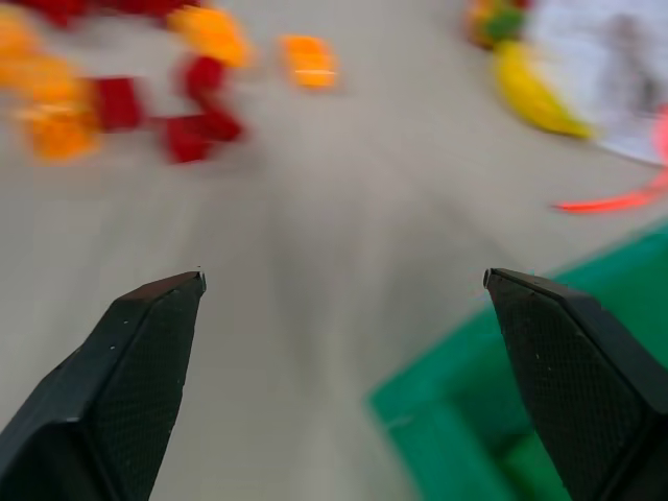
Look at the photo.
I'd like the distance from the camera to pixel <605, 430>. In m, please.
It's 0.062 meters away.
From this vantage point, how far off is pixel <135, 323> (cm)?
Depth: 6.8 centimeters.
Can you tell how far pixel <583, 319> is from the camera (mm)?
Estimated at 69 millimeters.
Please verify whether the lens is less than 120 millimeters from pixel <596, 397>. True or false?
true
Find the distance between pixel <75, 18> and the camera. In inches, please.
Depth: 12.6 inches.
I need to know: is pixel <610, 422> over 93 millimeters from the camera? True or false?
false
